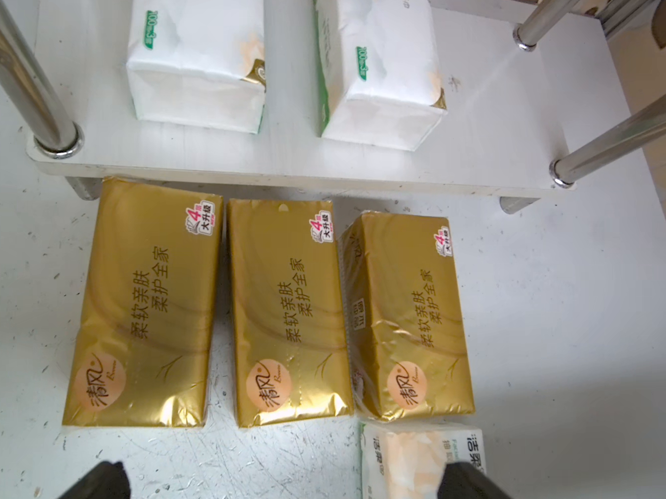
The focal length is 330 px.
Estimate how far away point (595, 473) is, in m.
0.348
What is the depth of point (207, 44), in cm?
21.1
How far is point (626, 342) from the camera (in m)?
0.398
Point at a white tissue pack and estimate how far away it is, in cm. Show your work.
Pixel: (195, 36)
Opposite edges: (126, 63), (263, 63)
Size in pixels = 263 - 126 = 137 px
True size ≈ 8.5 cm
Depth = focal length × true size / size in pixels = 330 × 8.5 / 137 = 20.5 cm
